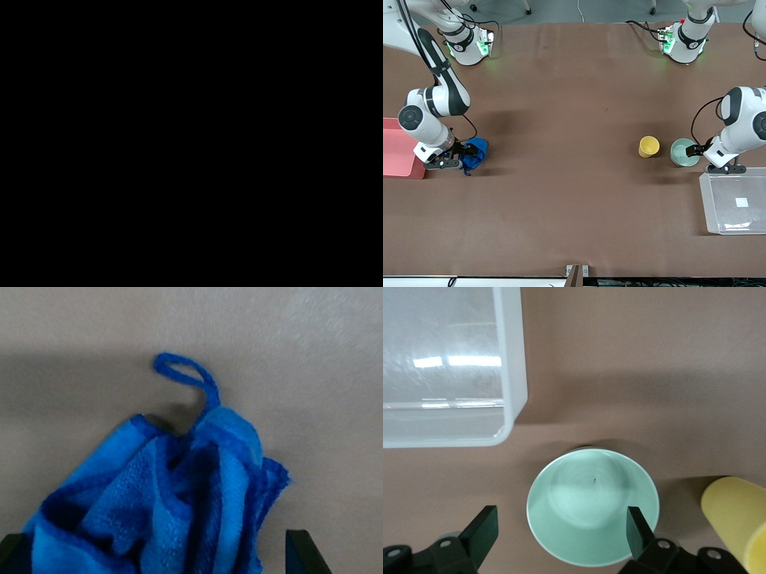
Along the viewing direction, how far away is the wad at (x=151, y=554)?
~15.7cm
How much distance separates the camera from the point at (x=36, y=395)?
~18.2cm
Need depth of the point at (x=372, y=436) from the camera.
~18.7cm
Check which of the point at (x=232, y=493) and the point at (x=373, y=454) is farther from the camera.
The point at (x=373, y=454)
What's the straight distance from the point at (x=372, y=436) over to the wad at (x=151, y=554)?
~10.5cm
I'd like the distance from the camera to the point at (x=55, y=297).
~17.4cm
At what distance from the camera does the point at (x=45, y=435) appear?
~18.6cm
